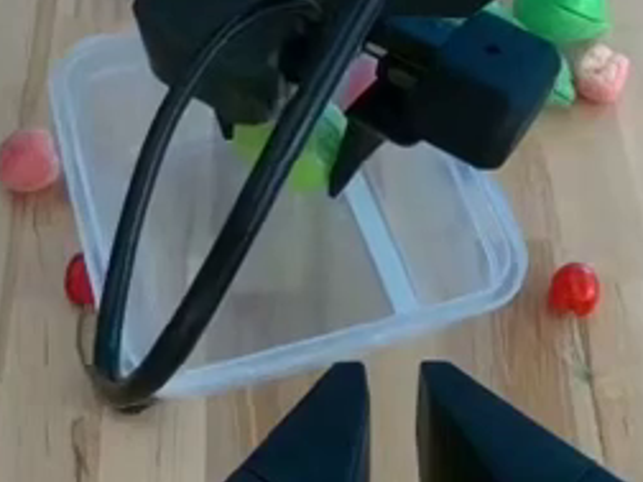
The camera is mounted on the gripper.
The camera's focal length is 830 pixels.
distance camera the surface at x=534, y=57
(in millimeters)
309

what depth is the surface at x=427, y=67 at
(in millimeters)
308

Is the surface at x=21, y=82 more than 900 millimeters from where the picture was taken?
nope

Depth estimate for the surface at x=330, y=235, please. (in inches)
15.9

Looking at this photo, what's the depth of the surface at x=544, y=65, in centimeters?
30.9

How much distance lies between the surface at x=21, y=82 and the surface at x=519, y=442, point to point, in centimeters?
39.9

